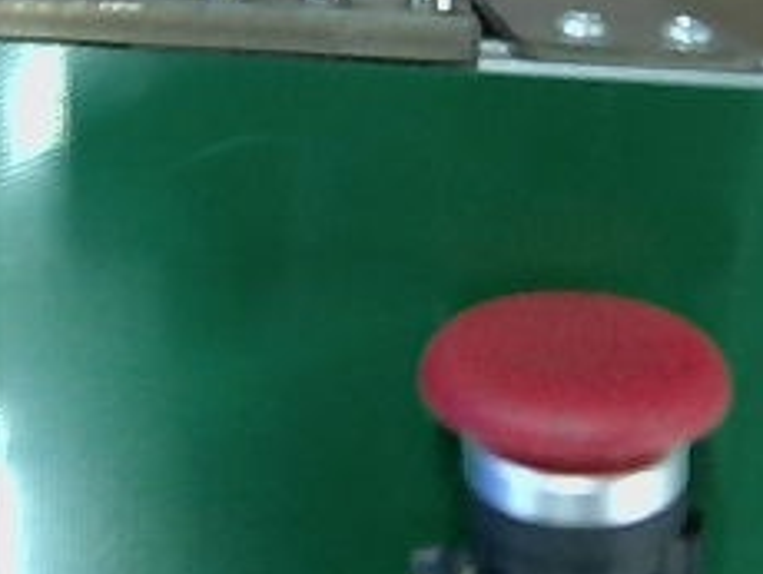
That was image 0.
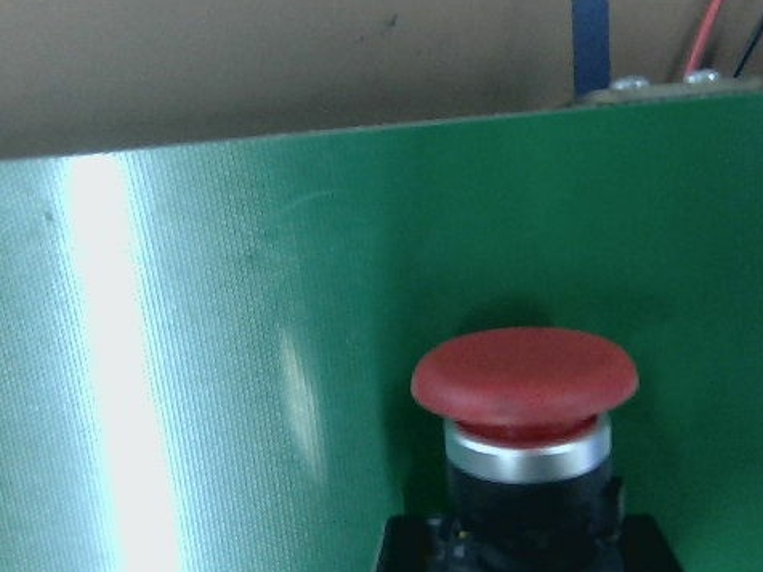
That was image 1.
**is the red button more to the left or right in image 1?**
right

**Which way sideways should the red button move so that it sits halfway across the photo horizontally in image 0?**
left

